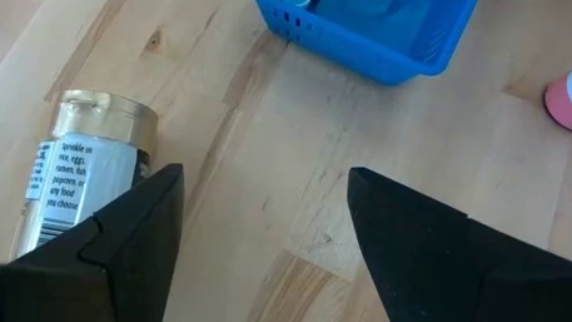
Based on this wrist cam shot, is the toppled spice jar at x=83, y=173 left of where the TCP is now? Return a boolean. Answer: True
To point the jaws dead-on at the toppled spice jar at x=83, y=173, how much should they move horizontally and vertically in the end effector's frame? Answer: 3.1 inches left; 1.5 inches down
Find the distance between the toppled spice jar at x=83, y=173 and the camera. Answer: 7.5 inches
